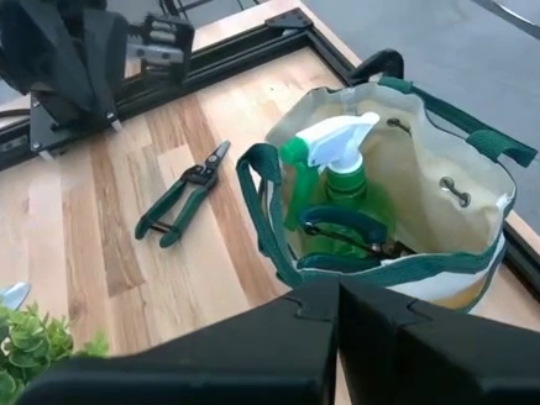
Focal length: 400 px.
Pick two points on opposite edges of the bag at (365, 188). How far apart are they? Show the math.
Physical size ≈ 17.4 cm
Edge pixels: (247, 150), (502, 233)
Size in the image = √((502 − 247)² + (233 − 150)²) = 268 px
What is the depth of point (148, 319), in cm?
39.2
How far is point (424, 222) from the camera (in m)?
0.315
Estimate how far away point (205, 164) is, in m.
0.500
